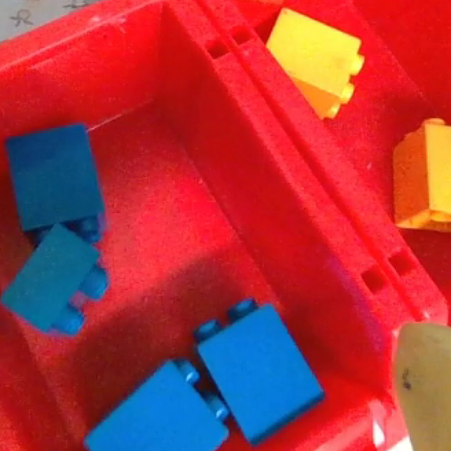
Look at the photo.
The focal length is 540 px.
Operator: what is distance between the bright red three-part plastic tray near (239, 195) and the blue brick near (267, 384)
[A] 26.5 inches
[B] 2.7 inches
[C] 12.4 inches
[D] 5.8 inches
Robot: B
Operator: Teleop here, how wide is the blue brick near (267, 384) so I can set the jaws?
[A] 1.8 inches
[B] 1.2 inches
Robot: B
